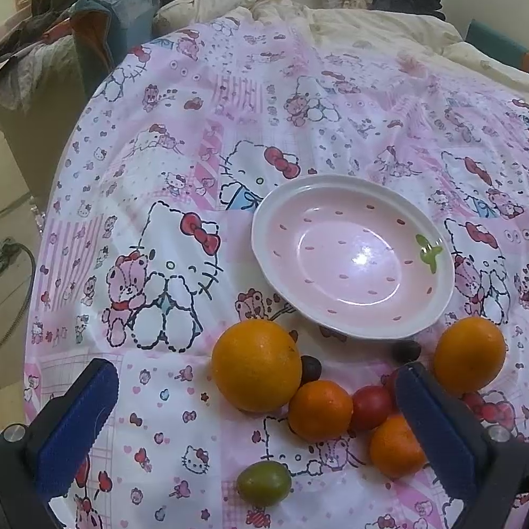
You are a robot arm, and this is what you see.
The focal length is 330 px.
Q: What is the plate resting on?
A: A Hello Kitty print sheet
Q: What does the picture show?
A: A gripper is held over a cartoon-print bed sheet with a plate and several pieces of fruit on it.
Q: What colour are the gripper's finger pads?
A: The gripper's finger pads are dark blue.
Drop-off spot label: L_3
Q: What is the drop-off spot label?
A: The drop-off spot label is L_3.
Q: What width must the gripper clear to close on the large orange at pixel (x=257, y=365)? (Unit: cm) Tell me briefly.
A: About 5.8 cm, judging by the image.
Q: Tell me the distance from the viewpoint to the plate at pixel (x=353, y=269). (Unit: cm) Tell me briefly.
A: 30.0 cm, roughly.
